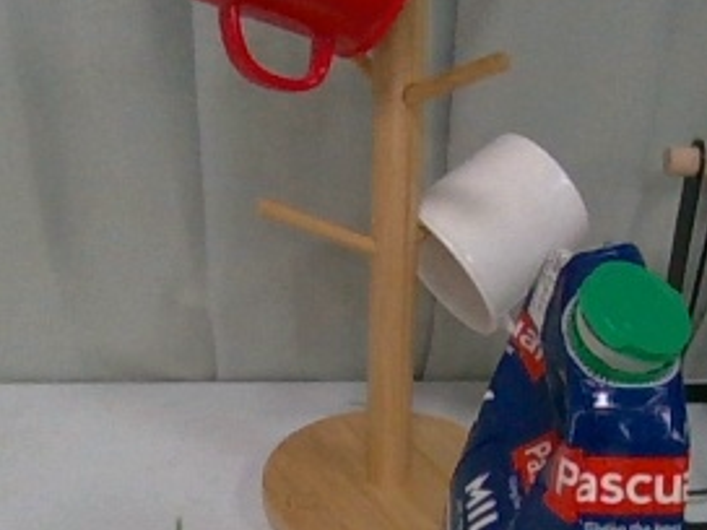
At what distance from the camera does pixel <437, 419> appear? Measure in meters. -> It's about 0.563 meters away.
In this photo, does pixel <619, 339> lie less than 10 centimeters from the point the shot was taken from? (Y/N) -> N
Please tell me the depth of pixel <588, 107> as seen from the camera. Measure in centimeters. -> Somewhere near 52.3 centimeters.
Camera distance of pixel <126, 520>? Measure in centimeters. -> I'd estimate 50.4 centimeters.
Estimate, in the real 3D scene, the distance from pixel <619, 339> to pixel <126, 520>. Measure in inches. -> Estimated: 12.7 inches.
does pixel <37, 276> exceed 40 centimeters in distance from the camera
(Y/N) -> Y
